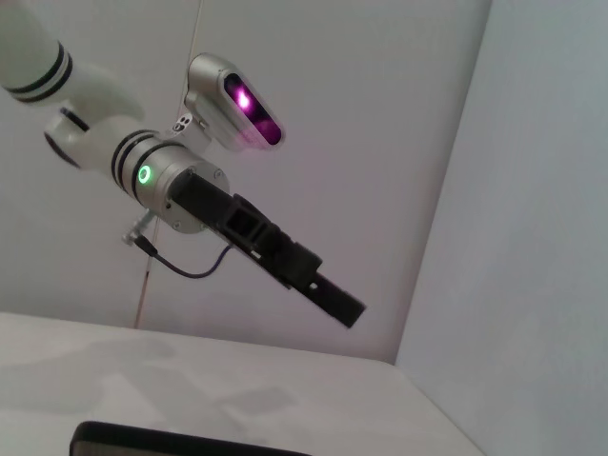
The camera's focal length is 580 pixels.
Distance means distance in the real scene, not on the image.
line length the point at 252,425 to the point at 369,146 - 38.1 centimetres.
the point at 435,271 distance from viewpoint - 77.5 centimetres.
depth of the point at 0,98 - 64.6 centimetres.
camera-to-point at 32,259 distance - 69.5 centimetres.
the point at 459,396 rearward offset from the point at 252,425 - 10.9 centimetres.
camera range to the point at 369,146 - 75.9 centimetres.
